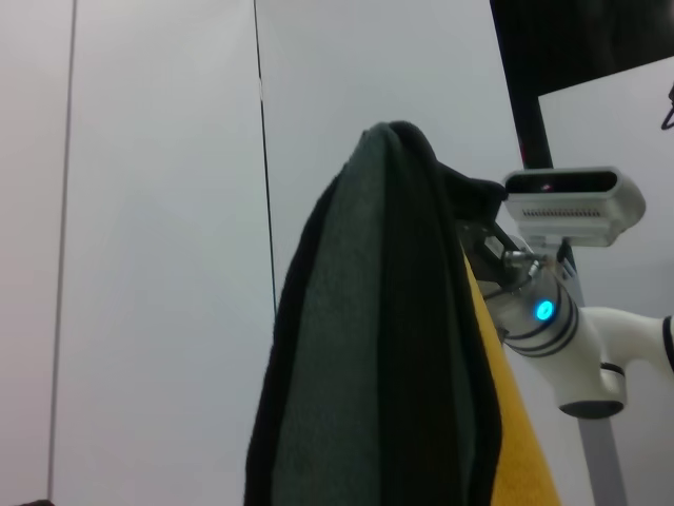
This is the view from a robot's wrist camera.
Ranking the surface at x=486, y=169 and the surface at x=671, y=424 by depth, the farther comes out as the surface at x=671, y=424.
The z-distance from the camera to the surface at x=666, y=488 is 114.4 cm.
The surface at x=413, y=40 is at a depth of 101.0 cm.
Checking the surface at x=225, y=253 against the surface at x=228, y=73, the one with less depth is the surface at x=225, y=253.
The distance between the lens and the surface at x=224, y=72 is 100.8 cm.
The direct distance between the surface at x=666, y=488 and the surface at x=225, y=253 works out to 88.7 cm.
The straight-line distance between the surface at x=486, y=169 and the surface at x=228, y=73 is 43.5 cm.
